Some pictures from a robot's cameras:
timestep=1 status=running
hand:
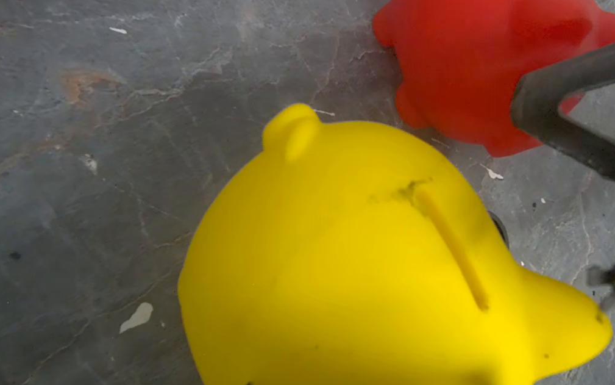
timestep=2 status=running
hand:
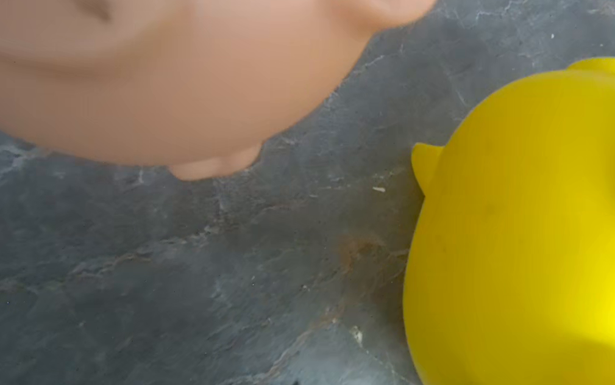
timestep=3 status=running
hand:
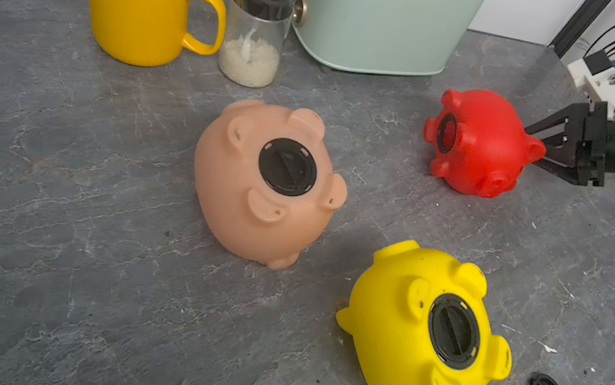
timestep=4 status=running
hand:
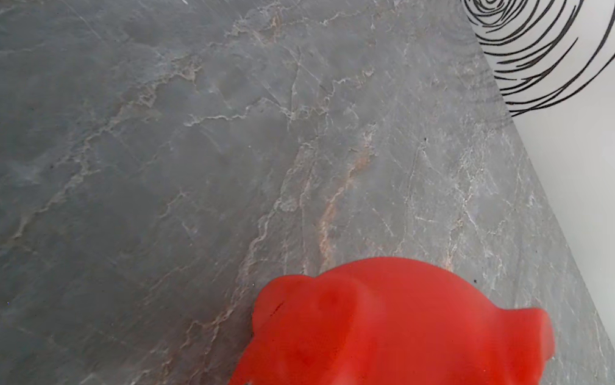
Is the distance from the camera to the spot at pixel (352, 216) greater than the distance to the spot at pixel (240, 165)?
Yep.
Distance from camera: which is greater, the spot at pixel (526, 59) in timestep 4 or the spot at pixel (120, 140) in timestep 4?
The spot at pixel (526, 59) in timestep 4.
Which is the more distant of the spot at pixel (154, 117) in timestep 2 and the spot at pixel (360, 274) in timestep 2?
The spot at pixel (360, 274) in timestep 2.
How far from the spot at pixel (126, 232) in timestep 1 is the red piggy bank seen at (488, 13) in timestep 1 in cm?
About 16.7 centimetres.
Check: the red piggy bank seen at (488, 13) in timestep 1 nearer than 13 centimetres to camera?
Nope.
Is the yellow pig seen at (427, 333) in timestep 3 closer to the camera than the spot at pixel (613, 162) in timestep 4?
Yep.
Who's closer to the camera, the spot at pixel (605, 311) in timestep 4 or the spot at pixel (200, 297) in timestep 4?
The spot at pixel (200, 297) in timestep 4.
